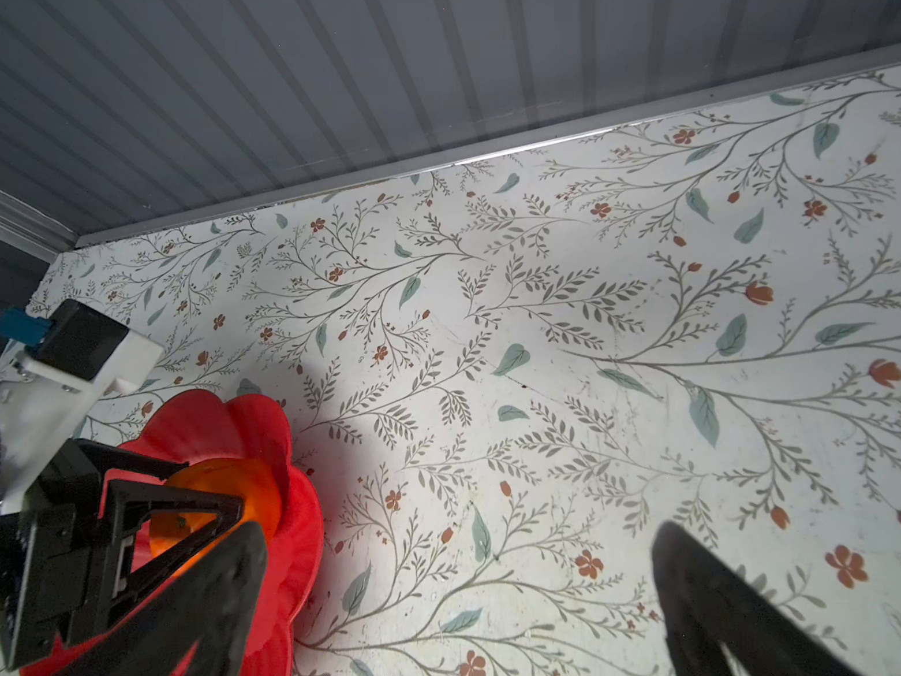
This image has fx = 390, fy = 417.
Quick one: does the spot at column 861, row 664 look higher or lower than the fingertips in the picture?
lower
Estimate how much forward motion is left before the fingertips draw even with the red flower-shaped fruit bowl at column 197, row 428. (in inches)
7.7 in
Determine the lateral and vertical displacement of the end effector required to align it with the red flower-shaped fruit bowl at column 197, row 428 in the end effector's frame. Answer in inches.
8.5 in to the left, 5.3 in down
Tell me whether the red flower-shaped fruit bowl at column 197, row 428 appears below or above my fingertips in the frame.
above
